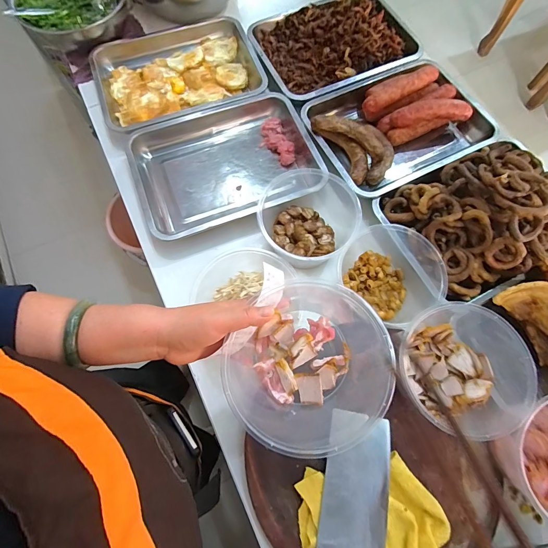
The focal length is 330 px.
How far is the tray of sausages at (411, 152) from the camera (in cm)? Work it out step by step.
Endpoints: (327, 158), (466, 93)
True size ≈ 32.4 cm
Size in the image = √((466 − 327)² + (158 − 93)²) = 153 px
Depth = focal length × true size ÷ size in the image = 330 × 32.4 ÷ 153 = 69.9 cm
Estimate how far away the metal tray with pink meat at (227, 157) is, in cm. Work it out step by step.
Endpoints: (138, 196), (311, 138)
True size ≈ 36.7 cm
Size in the image = √((311 − 138)² + (196 − 138)²) = 182 px
Depth = focal length × true size ÷ size in the image = 330 × 36.7 ÷ 182 = 66.5 cm
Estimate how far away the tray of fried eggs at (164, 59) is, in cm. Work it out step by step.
Endpoints: (98, 96), (253, 49)
True size ≈ 36.4 cm
Size in the image = √((253 − 98)² + (96 − 49)²) = 162 px
Depth = focal length × true size ÷ size in the image = 330 × 36.4 ÷ 162 = 74.1 cm
